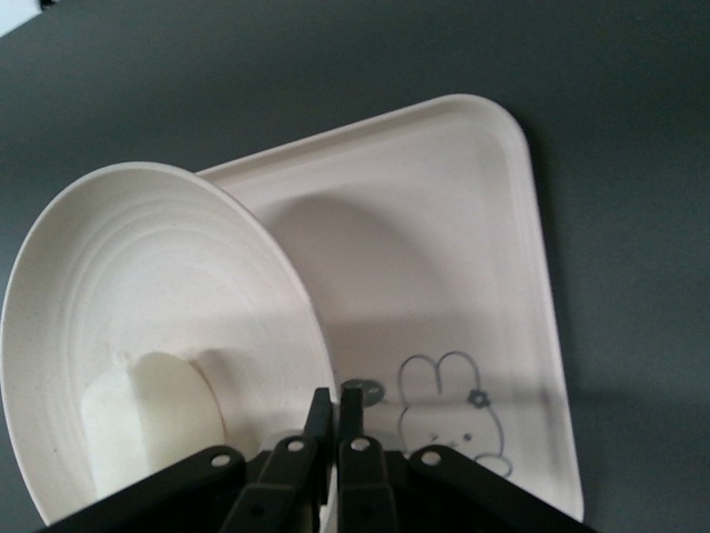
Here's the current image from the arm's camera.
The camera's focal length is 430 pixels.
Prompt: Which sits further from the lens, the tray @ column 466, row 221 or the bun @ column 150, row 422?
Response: The tray.

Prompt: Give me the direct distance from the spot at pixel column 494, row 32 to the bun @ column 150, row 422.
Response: Approximately 23.8cm.

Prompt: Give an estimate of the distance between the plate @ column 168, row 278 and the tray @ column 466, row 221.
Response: Approximately 15.3cm.

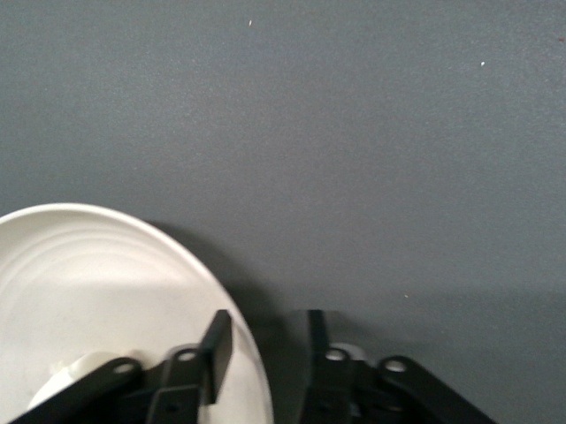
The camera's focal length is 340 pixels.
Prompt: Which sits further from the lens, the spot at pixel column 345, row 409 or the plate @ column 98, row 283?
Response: The plate @ column 98, row 283.

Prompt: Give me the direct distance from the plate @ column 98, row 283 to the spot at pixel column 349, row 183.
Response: Approximately 13.9cm.

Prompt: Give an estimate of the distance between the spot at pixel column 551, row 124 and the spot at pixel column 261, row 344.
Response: Approximately 16.9cm.

